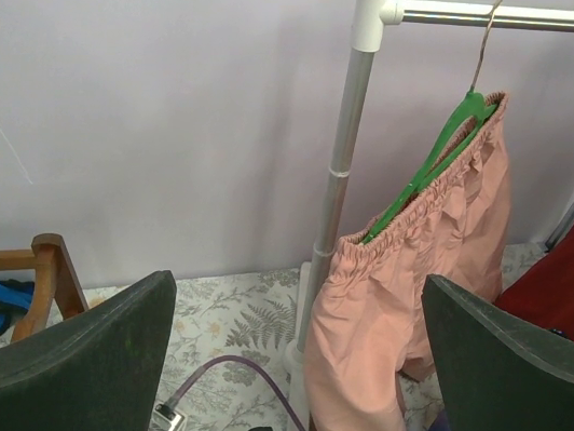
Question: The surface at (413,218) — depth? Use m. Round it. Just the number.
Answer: 0.42

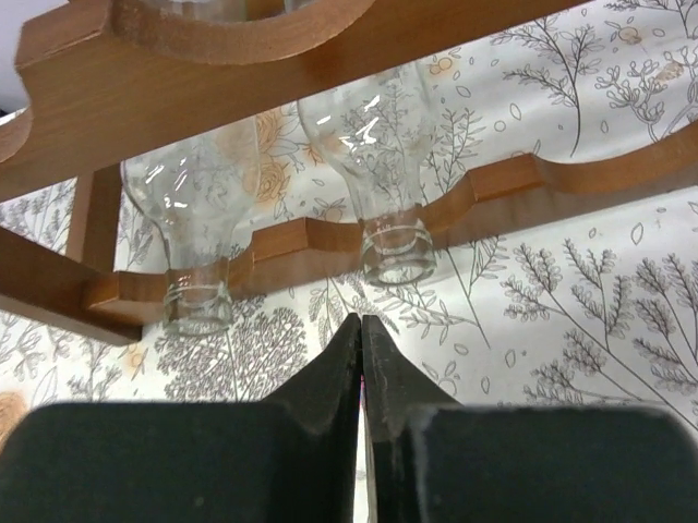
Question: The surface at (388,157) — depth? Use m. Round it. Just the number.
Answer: 0.19

